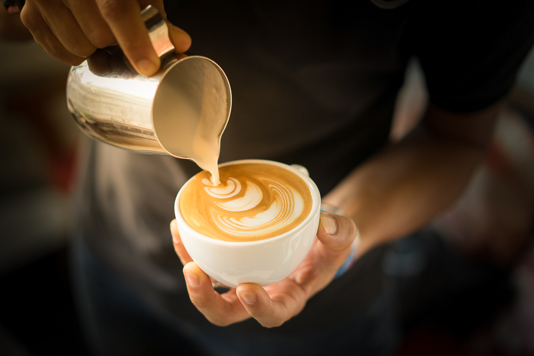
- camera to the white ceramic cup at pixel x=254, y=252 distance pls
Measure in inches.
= 11.6
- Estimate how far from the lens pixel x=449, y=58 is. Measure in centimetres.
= 40.9
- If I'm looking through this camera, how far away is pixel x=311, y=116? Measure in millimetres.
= 422
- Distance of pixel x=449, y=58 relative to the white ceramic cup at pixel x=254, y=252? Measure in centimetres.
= 25.8
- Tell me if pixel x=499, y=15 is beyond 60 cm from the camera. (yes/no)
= No.
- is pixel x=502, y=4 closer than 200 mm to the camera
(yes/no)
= No.
